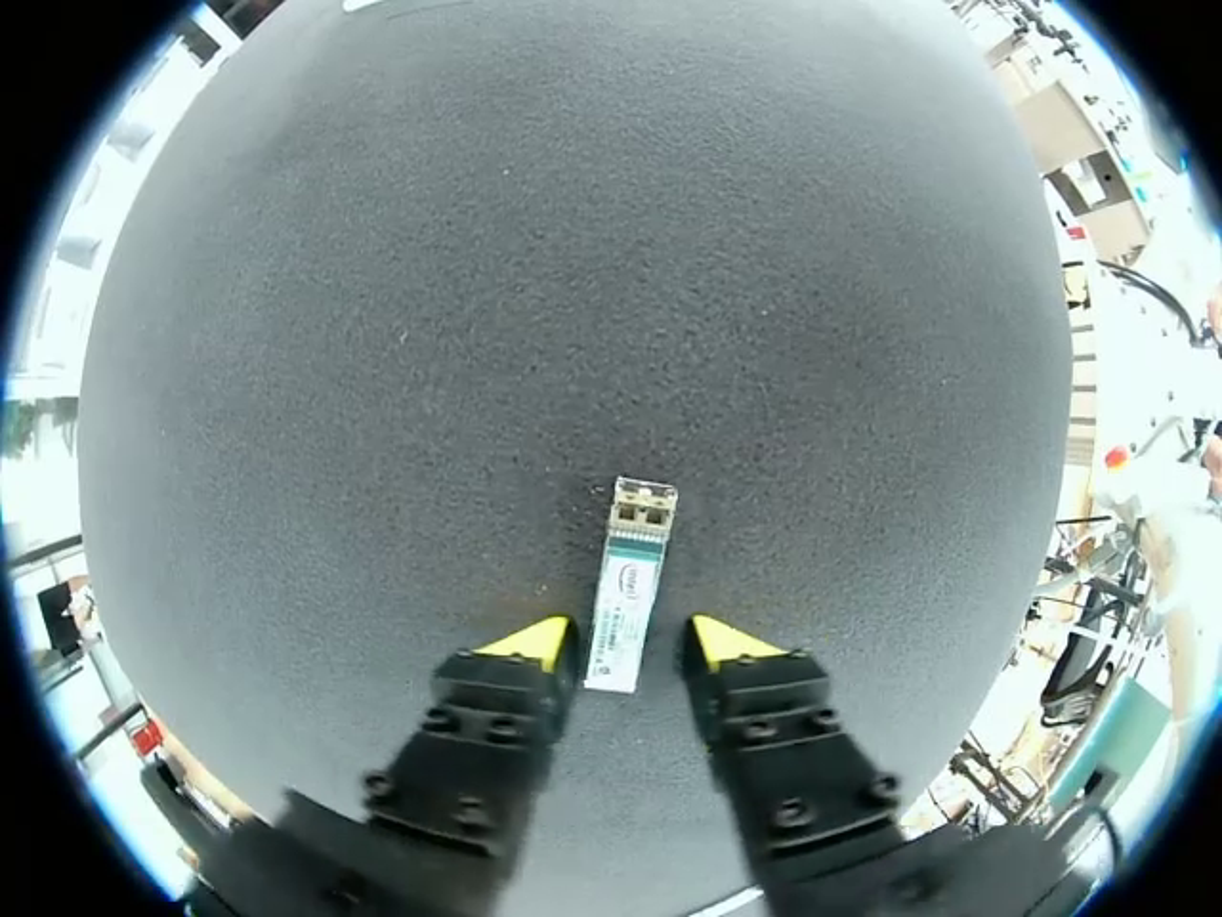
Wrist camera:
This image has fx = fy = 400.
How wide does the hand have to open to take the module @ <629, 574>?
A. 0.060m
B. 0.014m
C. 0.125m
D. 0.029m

B. 0.014m

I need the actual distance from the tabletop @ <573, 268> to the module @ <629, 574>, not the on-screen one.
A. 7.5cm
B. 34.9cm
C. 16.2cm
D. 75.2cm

A. 7.5cm

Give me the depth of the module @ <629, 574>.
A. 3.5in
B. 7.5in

A. 3.5in

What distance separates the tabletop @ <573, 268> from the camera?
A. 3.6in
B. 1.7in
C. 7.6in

A. 3.6in

